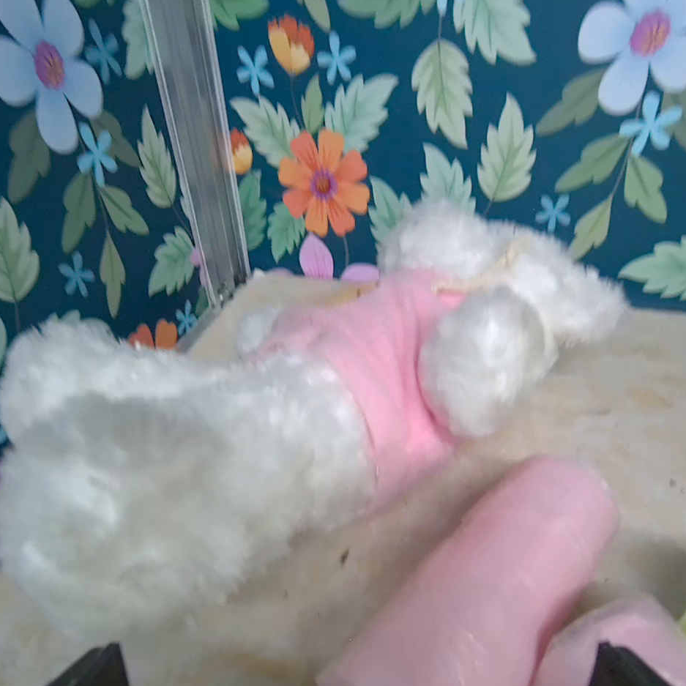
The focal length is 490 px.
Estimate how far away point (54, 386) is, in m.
0.21
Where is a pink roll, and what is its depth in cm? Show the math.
Pixel: (425, 684)
Endpoints: (401, 591), (535, 666)
Span in pixels = √((535 − 401)² + (666 − 591)²) = 154 px
Physical span ≈ 5.1 cm
Depth = focal length × physical span / span in pixels = 490 × 5.1 / 154 = 16.2 cm
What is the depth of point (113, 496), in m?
0.13
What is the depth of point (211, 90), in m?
0.40
